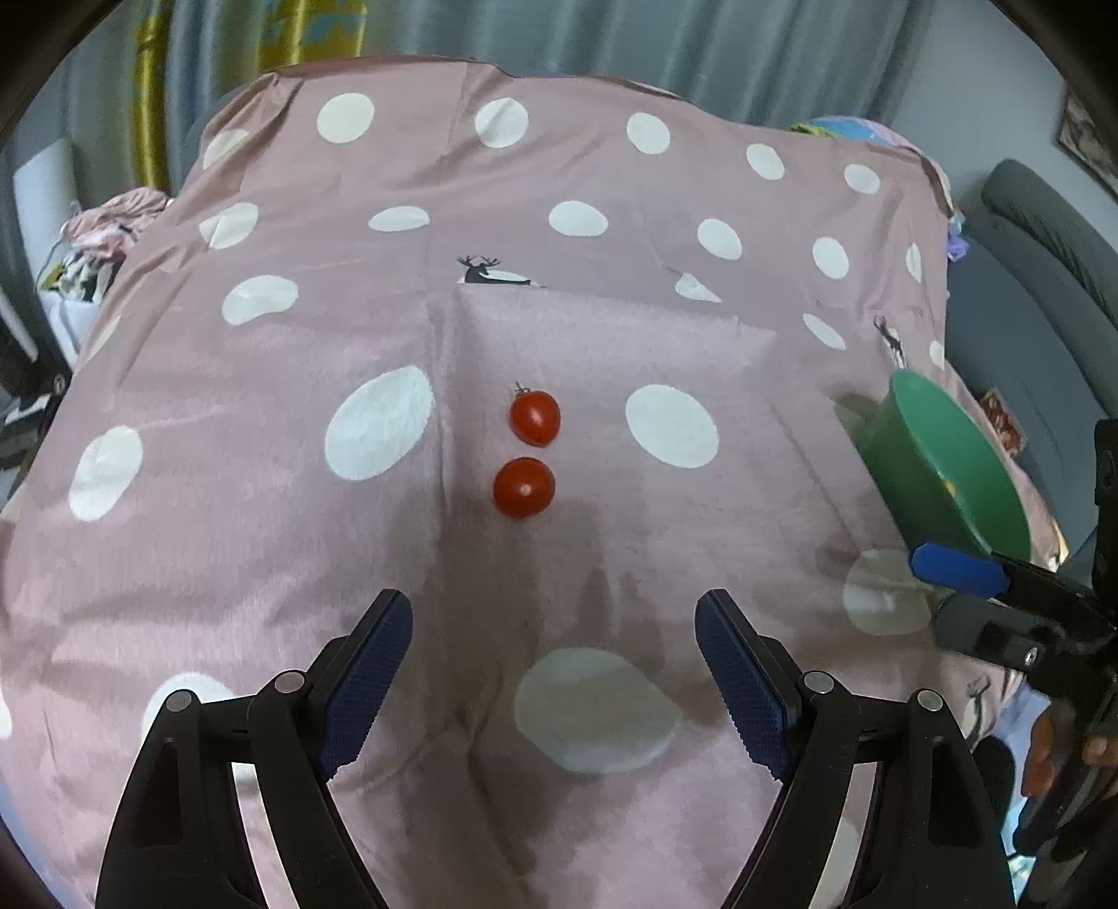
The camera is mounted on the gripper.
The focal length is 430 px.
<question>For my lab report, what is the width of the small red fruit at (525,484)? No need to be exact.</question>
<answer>approx. 0.03 m</answer>
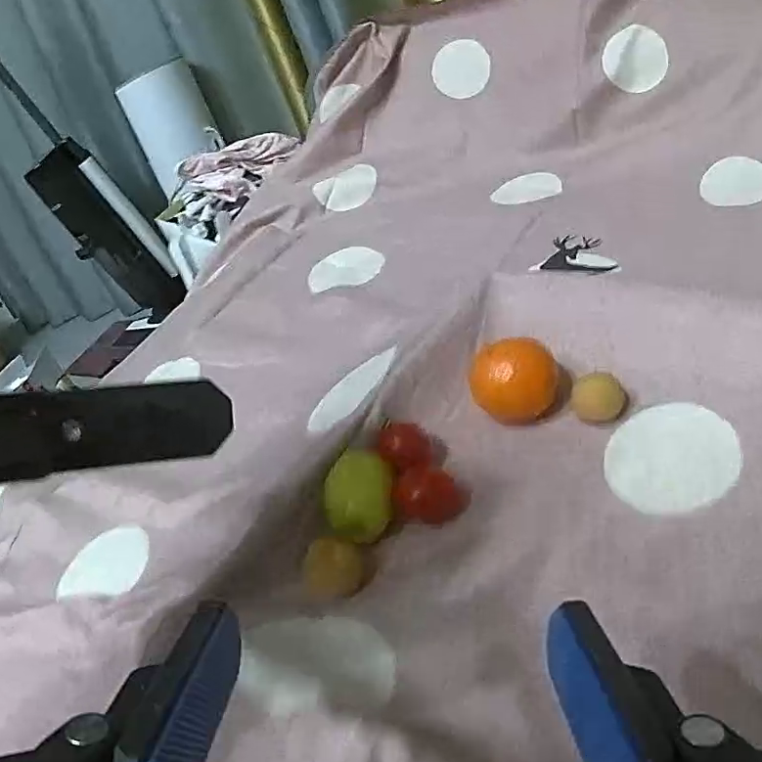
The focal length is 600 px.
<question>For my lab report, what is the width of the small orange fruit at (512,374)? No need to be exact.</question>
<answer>approx. 0.05 m</answer>
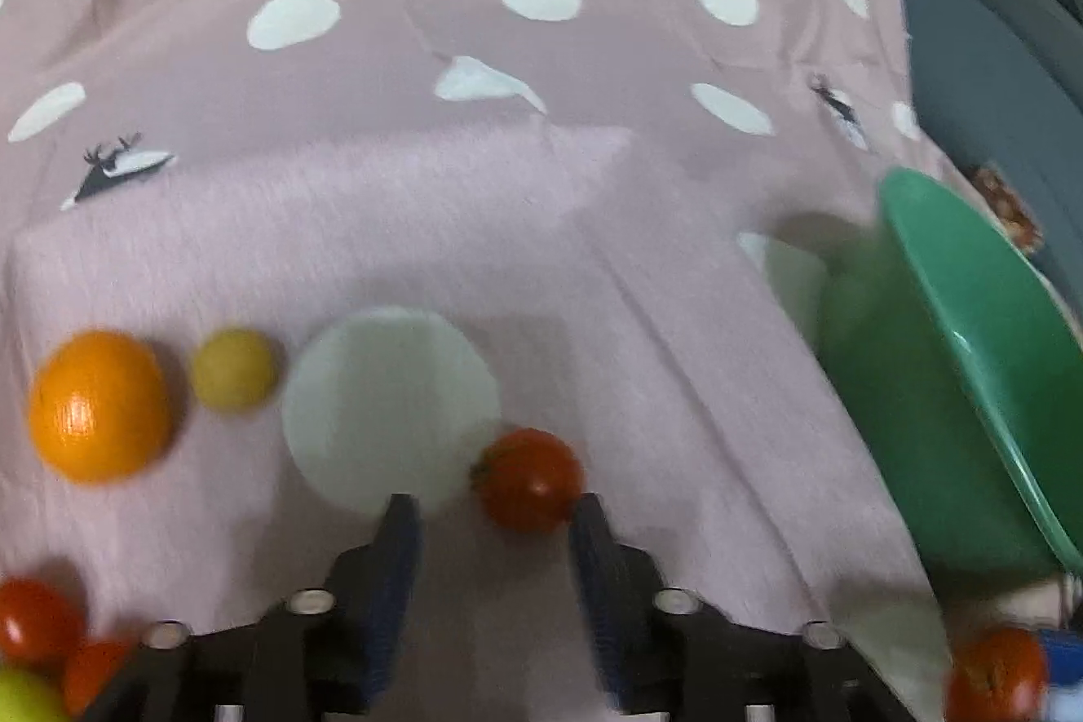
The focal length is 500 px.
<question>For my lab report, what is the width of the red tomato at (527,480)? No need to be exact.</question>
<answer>approx. 0.03 m</answer>
